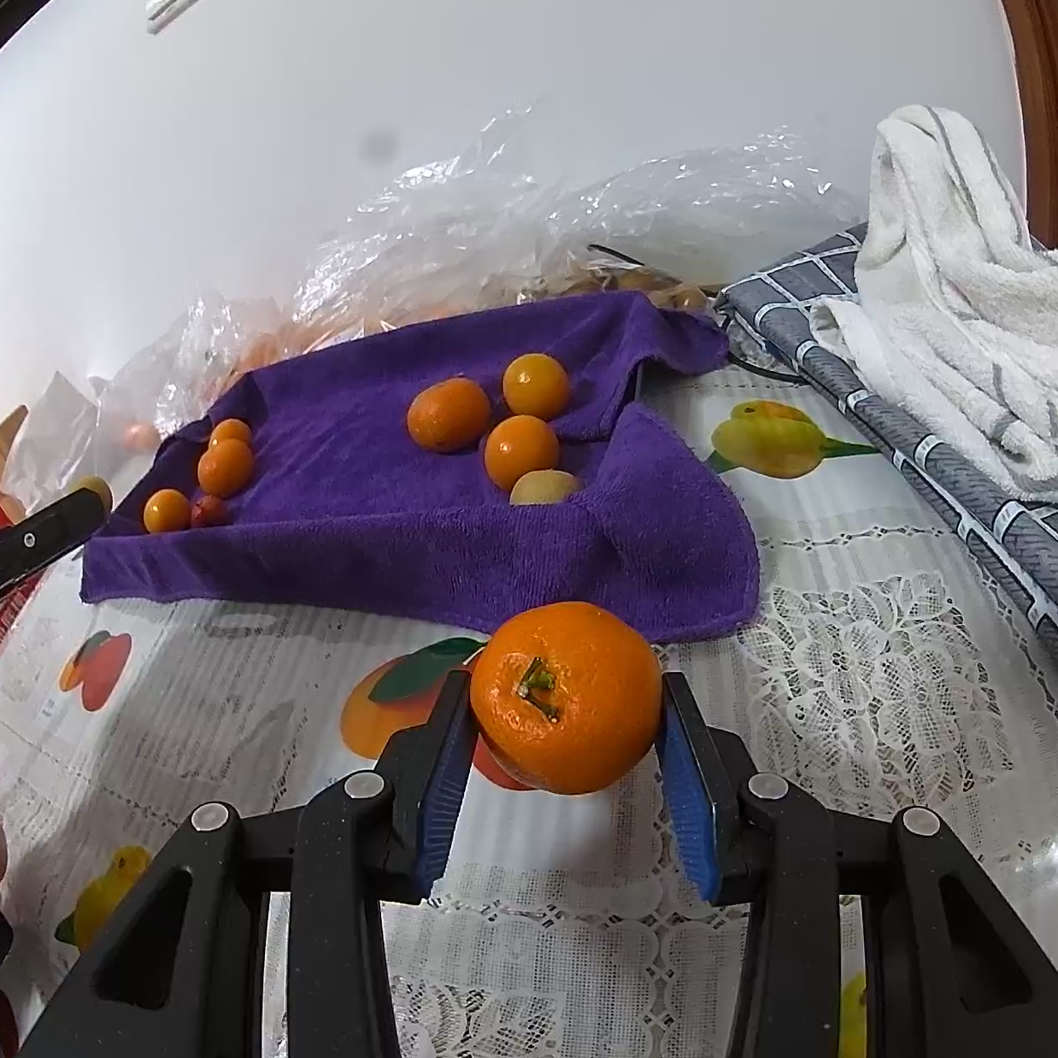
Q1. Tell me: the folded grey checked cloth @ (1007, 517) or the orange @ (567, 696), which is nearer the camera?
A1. orange

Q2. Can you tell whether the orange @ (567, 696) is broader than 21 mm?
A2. yep

